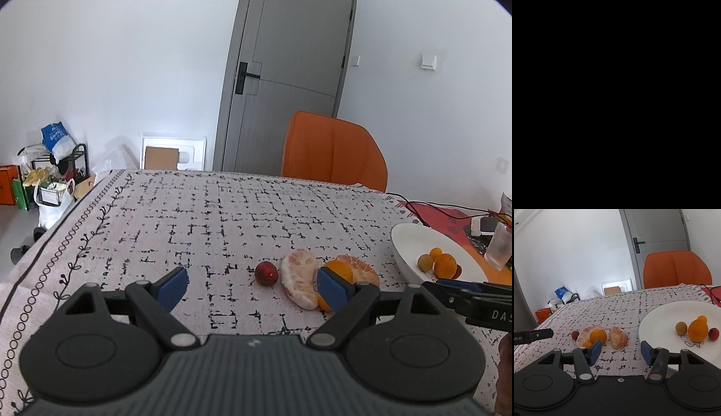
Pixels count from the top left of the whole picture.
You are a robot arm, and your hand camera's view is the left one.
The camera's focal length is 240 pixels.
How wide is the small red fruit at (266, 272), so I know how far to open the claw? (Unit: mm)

About 25 millimeters.

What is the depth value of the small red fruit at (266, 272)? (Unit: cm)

About 23.5 centimeters.

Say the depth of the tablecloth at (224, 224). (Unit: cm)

About 32.9 centimeters.

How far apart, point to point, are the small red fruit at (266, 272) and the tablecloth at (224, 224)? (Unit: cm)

About 11.7 centimeters.

